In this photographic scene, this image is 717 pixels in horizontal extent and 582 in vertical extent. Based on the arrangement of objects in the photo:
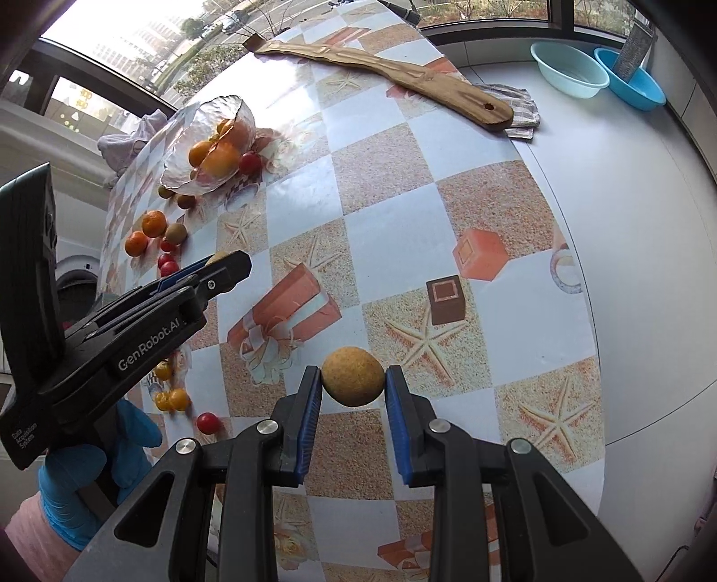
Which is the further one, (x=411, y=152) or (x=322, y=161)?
(x=322, y=161)

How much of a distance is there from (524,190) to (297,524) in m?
0.279

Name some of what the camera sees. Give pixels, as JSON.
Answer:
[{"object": "folded cloth", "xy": [520, 108]}]

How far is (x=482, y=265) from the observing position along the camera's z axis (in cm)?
13.9

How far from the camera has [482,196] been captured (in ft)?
0.467

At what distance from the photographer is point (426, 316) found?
0.150 metres

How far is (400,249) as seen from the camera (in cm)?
16.2

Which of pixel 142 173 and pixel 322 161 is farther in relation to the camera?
pixel 142 173

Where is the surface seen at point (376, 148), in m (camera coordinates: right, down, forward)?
(0.018, -0.116, 0.180)

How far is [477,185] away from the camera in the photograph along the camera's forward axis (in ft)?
0.474

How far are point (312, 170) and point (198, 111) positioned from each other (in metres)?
0.196

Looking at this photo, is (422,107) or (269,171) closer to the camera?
(422,107)

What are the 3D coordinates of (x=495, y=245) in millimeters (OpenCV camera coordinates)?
(80, -34, 136)

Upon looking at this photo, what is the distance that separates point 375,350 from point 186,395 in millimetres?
195

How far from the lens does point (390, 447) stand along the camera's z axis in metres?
0.146

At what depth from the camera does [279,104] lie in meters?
0.243

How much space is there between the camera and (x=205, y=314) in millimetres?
230

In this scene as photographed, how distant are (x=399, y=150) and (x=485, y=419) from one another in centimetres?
18.1
